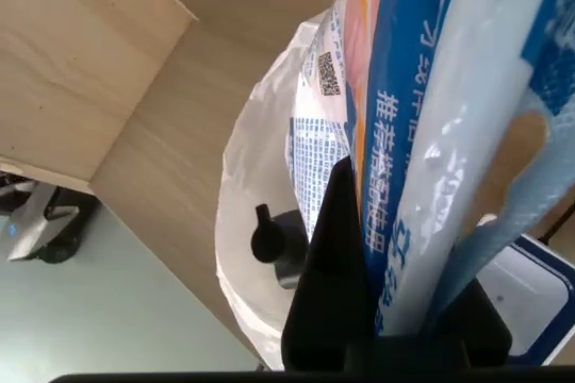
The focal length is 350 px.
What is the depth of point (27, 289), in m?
1.61
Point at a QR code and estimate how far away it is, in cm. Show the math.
Pixel: (326, 69)
Opposite edges: (321, 55), (331, 95)
Size in pixels = √((331 - 321)² + (95 - 55)²) = 41 px
Real size ≈ 1.5 cm
Depth = focal length · real size / size in pixels = 350 · 1.5 / 41 = 12.8 cm
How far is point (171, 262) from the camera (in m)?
0.44
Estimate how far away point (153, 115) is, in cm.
54.3
